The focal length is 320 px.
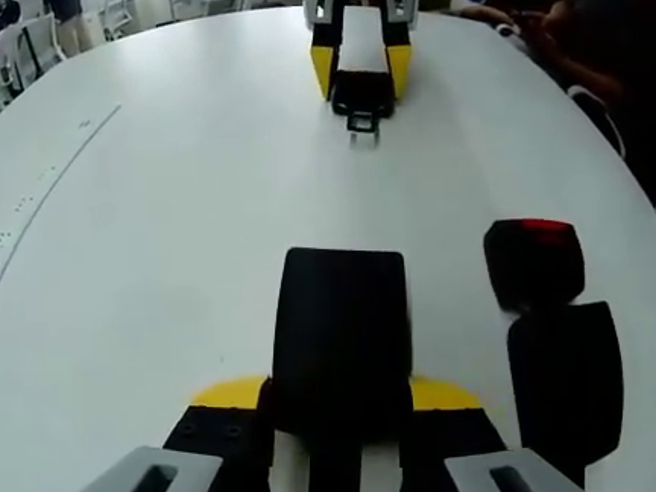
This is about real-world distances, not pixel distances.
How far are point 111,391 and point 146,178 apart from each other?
0.154 meters

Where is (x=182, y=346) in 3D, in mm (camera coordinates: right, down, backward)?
(-68, 48, -135)

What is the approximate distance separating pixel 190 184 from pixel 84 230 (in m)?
0.089

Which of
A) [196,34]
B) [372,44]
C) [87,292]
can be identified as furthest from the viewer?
[196,34]

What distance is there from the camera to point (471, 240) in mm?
168

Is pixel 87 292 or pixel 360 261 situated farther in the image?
pixel 87 292

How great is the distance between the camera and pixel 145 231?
0.178 metres

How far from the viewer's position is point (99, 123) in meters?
0.271

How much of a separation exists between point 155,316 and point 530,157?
284mm

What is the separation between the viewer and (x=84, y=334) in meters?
0.134

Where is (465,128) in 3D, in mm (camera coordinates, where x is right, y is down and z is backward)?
(115, -97, -236)

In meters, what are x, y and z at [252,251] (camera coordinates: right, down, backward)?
(-0.040, 0.003, -0.167)

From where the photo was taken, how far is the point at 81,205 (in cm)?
19.4

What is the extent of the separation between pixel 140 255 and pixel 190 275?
40 mm

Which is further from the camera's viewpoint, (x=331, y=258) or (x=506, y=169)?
(x=506, y=169)

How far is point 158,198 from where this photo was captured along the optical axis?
0.638 ft

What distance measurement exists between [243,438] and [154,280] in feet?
0.383

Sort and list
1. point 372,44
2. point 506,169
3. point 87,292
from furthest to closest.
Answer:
point 372,44, point 506,169, point 87,292

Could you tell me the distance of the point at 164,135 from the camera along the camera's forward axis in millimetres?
242

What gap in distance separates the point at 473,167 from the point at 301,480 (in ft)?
0.701

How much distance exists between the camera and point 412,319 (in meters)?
0.143

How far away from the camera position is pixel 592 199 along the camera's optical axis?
18.7 cm

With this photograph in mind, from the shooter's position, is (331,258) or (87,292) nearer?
(331,258)
